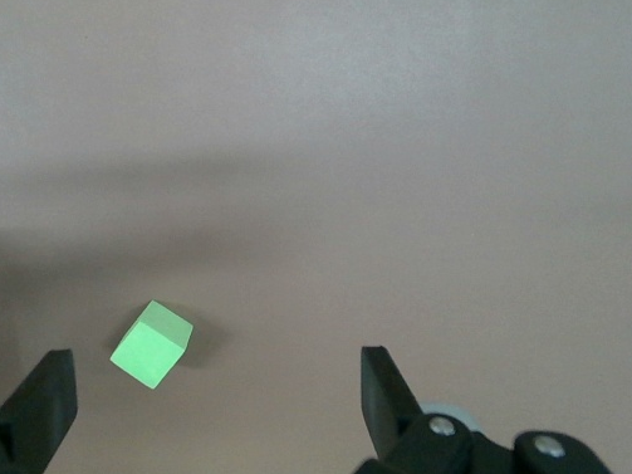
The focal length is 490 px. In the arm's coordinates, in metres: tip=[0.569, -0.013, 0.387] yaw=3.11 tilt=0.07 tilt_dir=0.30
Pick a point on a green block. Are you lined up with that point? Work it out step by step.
Green block: at (152, 345)
Going straight down, the gripper lands at: (262, 181)
Gap right in the image ≈ -0.116 m
Gap up in the image ≈ -0.168 m
Image right, in the arm's axes = (cos(yaw), sin(yaw)) = (cos(3.11), sin(3.11)) = (-1.000, 0.032)
Image up, in the arm's axes = (-sin(yaw), cos(yaw)) = (-0.032, -1.000)
Move = gap right * image right + gap up * image up = -0.116 * (-1.000, 0.032) + (-0.168) * (-0.032, -1.000) = (0.121, 0.164) m
Target = tip + move = (0.569, -0.013) + (0.121, 0.164) = (0.690, 0.151) m
Length of the move = sqrt(0.121^2 + 0.164^2) = 0.204 m
Lined up (within 0.02 m)? 0.204 >= 0.02, so no
